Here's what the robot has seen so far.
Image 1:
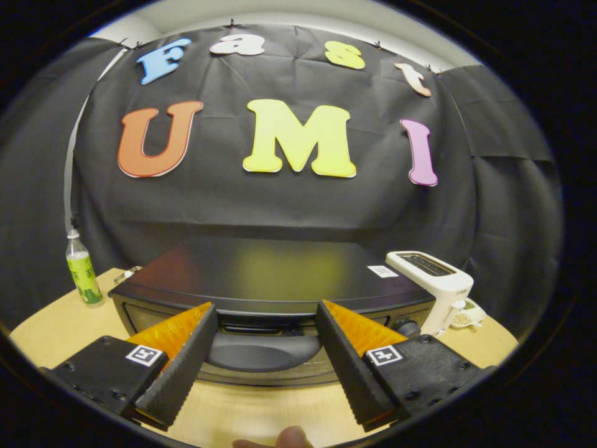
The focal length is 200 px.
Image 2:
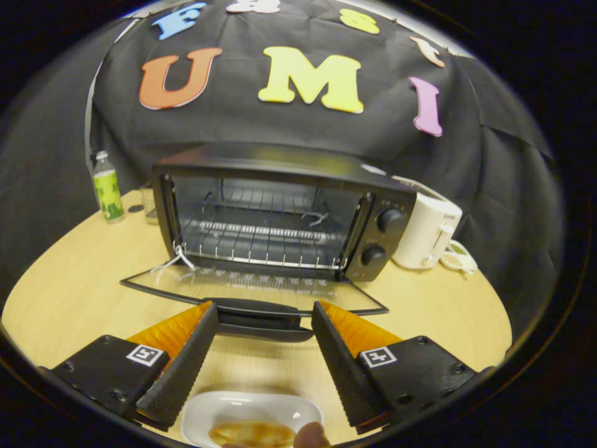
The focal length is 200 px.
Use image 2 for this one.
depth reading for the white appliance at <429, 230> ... 31.3 cm
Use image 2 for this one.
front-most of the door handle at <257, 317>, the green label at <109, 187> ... the door handle
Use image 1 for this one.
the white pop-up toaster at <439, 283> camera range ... 24.8 cm
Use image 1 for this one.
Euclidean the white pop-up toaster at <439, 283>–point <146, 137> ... 81.5 cm
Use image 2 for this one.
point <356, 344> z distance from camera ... 8.4 cm
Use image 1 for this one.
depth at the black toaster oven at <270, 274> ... 20.3 cm
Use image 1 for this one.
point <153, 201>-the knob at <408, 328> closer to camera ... the knob at <408, 328>
